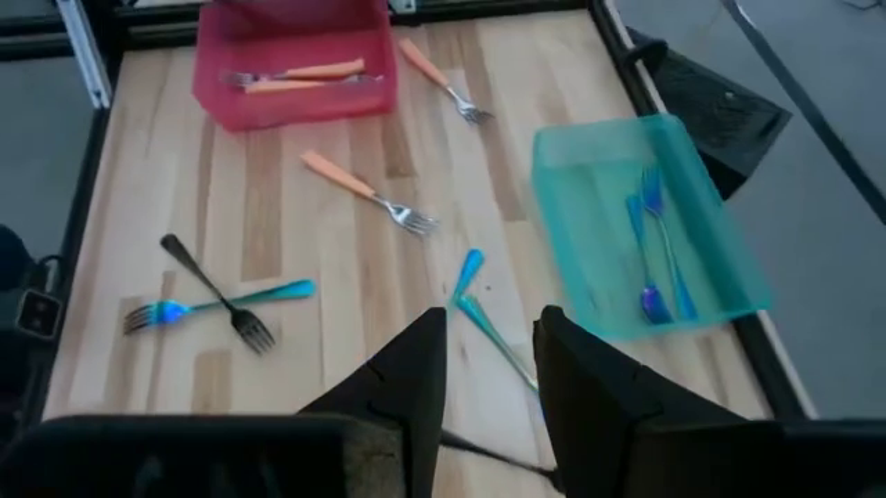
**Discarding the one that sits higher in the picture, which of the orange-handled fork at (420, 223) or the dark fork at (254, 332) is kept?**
the dark fork

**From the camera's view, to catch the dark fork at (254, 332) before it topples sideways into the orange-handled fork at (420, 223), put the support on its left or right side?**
right

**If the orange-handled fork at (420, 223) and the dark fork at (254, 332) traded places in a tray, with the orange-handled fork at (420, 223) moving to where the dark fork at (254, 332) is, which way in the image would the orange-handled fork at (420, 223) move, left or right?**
left

